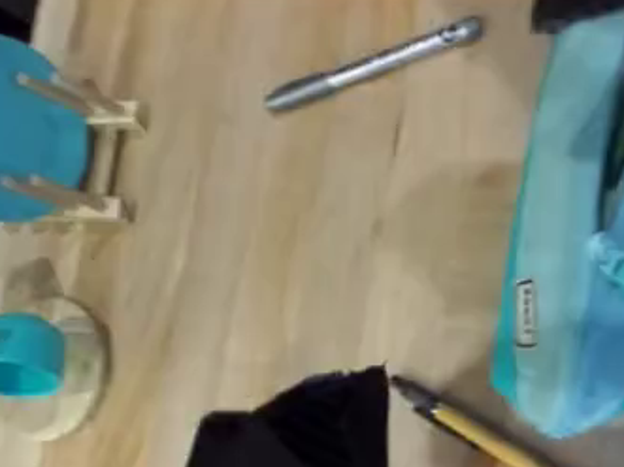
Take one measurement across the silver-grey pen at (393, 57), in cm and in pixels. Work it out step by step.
Real span ≈ 14.2 cm
Edges: (266, 104), (481, 25)
Span in the image = sqrt((481 - 266)^2 + (104 - 25)^2) = 229 px
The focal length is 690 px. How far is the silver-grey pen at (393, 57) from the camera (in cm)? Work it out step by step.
Depth = focal length * real span / span in the image = 690 * 14.2 / 229 = 42.8 cm
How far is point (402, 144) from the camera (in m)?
0.414
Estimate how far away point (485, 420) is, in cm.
38.1
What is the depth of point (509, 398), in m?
0.352
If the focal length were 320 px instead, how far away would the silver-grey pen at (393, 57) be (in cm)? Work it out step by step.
Depth = focal length * real span / span in the image = 320 * 14.2 / 229 = 19.8 cm
